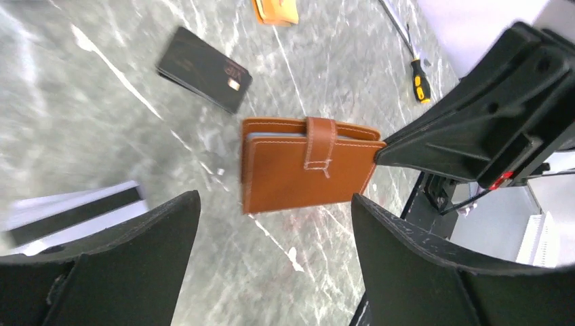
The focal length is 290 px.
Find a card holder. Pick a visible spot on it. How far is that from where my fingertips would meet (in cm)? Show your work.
Where the fingertips would meet: pixel (274, 199), depth: about 14.9 cm
Card holder: pixel (304, 171), depth: about 21.8 cm
Ahead = object depth - fingertip depth = 21.8 - 14.9 = 6.9 cm
Right of the fingertips: about 1.9 cm
Down from the fingertips: about -1.2 cm
Total distance = sqrt(ahead^2 + right^2 + down^2) = sqrt(6.9^2 + 1.9^2 + (-1.2)^2) = 7.3 cm
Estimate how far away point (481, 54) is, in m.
0.669
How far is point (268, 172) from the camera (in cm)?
21.0
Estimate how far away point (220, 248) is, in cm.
29.1
